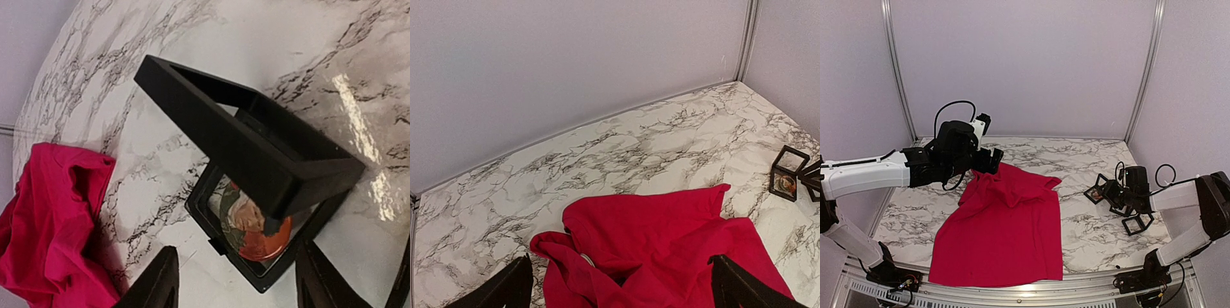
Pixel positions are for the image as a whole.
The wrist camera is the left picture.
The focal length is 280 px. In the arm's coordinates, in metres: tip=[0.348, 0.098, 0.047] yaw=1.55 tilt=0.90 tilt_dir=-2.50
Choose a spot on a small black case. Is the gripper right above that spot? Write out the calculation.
Small black case: pixel (222, 116)
Spot straight below the gripper: (270, 244)
Gap right in the picture ≈ 0.022 m (measured in the arm's xy plane; from this camera angle, the point appears left of the landing spot)
Gap up in the picture ≈ 0.044 m
Picture right, in the arm's axes = (cos(yaw), sin(yaw)) = (cos(1.55), sin(1.55)) = (0.021, 1.000)
Picture up, in the arm's axes = (-sin(yaw), cos(yaw)) = (-1.000, 0.021)
Move = gap right × picture right + gap up × picture up = 0.022 × (0.021, 1.000) + 0.044 × (-1.000, 0.021) = (-0.044, 0.023) m
New position = tip + move = (0.348, 0.098) + (-0.044, 0.023) = (0.304, 0.121) m
Distance to move = √((-0.044)² + 0.023²) = 0.050 m
Lined up (within 0.02 m)? 0.050 ≥ 0.02, so no
